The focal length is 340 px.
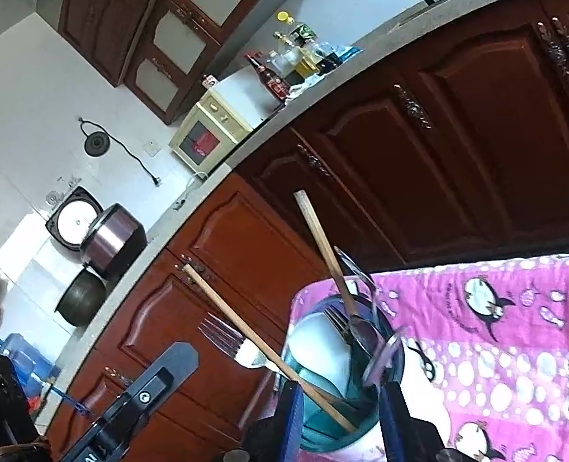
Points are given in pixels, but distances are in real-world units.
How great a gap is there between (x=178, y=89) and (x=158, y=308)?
1.113 m

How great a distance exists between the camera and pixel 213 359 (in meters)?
1.171

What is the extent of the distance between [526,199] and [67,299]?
154.0cm

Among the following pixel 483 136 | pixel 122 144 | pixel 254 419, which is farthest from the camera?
pixel 122 144

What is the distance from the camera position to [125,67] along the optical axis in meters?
1.605

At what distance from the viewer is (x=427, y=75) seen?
73.1cm

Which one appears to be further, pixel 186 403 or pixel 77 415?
pixel 186 403

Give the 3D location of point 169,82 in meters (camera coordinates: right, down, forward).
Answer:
(-0.602, -0.786, 1.602)

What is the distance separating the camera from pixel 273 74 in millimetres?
1321

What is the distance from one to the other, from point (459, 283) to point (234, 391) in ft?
3.597

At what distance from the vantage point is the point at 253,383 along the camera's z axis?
4.048ft

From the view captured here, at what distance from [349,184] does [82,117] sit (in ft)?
4.903

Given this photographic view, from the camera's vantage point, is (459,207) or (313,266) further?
(313,266)

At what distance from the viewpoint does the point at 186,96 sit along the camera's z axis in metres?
1.650

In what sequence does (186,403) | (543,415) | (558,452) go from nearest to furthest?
(558,452) < (543,415) < (186,403)

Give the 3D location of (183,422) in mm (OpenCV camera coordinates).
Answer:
(-383, 646, 1047)

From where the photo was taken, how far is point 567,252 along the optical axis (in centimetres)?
78.6

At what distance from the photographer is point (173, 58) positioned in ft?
4.817

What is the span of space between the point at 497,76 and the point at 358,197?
629 millimetres

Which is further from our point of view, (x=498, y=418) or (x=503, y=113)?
(x=503, y=113)

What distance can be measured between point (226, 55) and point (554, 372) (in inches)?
66.83

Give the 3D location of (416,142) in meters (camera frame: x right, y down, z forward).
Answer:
(0.349, -0.257, 0.887)

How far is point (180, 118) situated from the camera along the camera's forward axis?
6.245 ft
